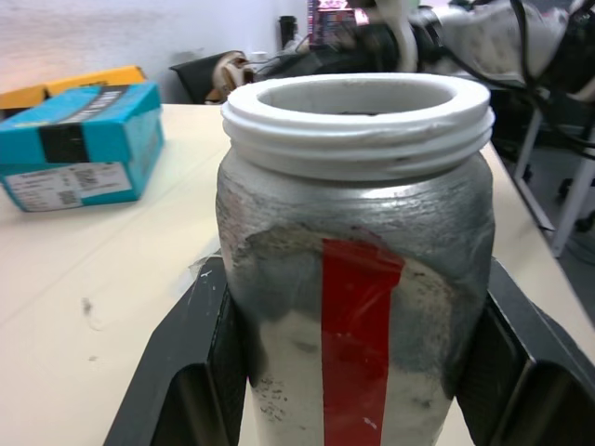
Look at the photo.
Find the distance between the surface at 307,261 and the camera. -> Maybe 5.7 cm.
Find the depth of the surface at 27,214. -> It's about 38.8 cm away.
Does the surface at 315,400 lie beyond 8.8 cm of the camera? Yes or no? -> no
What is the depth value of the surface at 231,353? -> About 6.8 cm from the camera.
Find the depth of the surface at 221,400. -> Roughly 6.2 cm from the viewpoint.
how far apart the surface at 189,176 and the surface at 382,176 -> Estimated: 44.4 cm.
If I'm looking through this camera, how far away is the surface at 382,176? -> I'd estimate 5.3 cm.
